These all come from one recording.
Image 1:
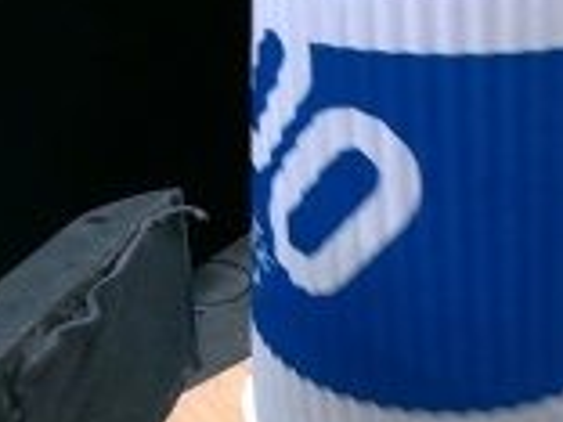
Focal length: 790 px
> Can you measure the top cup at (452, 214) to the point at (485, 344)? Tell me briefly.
About 2.0 centimeters.
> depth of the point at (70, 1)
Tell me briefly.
Roughly 123.9 centimeters from the viewpoint.
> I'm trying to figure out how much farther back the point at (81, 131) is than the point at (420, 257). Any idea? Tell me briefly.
120.9 centimeters, approximately.
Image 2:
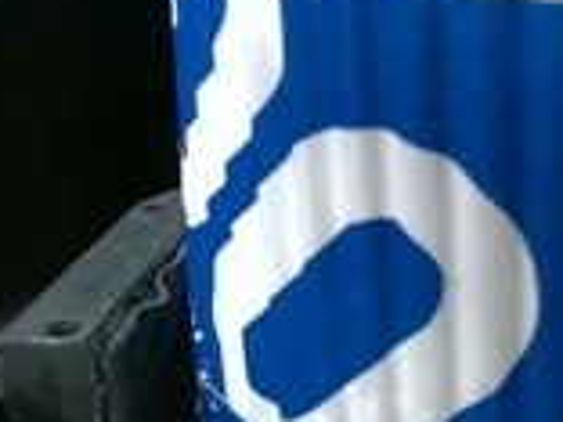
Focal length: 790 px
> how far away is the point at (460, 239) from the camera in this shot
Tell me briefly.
Approximately 5.0 centimeters.
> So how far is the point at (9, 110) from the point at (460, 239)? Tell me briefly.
Straight line: 125.1 centimeters.
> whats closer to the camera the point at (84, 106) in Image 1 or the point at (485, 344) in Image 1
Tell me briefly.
That would be the point at (485, 344) in Image 1.
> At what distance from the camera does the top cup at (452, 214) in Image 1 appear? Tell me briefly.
Roughly 10.5 centimeters from the viewpoint.
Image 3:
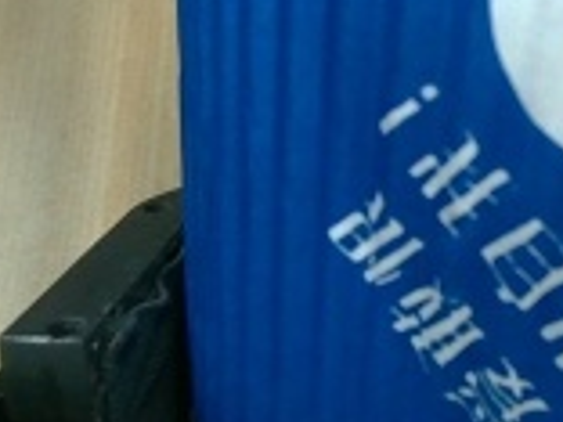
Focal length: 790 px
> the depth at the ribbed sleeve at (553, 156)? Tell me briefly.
Approximately 4.8 centimeters.
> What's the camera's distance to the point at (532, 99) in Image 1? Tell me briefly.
That's 10.0 centimeters.
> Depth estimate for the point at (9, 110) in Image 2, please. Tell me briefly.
Roughly 122.8 centimeters from the viewpoint.
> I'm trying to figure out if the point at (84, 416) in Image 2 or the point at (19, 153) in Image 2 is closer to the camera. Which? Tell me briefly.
The point at (84, 416) in Image 2 is the nearer one.
